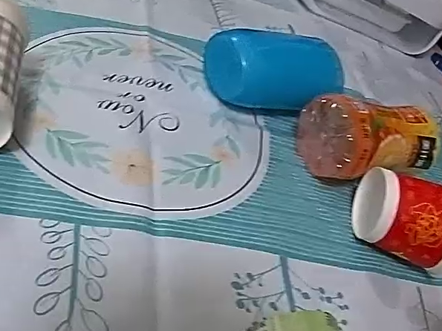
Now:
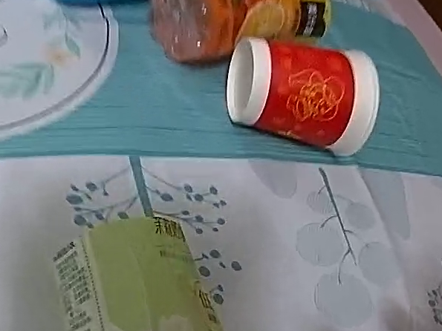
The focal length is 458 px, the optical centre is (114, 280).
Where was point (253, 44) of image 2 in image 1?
[386, 174]
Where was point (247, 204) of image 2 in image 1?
[363, 310]
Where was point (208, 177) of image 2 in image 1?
[337, 284]
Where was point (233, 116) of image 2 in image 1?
[357, 232]
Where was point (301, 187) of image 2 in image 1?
[402, 301]
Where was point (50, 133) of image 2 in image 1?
[217, 224]
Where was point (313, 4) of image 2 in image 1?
[426, 140]
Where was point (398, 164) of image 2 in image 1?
out of view
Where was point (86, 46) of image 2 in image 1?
[244, 149]
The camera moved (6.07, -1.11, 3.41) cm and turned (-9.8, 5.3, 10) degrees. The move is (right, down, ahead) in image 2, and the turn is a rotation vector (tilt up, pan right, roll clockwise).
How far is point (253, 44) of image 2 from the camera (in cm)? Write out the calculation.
In image 1: (386, 174)
Lens distortion: too large to triangulate
Estimated depth ≈ 22.0 cm
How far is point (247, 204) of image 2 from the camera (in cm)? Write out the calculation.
In image 1: (363, 310)
Lens distortion: too large to triangulate
Estimated depth ≈ 24.1 cm
